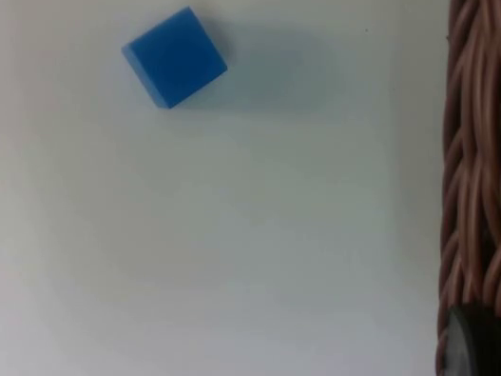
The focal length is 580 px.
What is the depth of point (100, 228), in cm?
26.1
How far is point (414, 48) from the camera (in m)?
0.31
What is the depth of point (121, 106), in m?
0.26
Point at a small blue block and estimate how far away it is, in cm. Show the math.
Position in the image: (174, 57)
Edges: (154, 26), (195, 91)
Size in pixels = √((195 − 154)² + (91 − 26)²) = 77 px
Physical size ≈ 3.1 cm
Depth = focal length × physical size ÷ size in pixels = 580 × 3.1 ÷ 77 = 23.4 cm
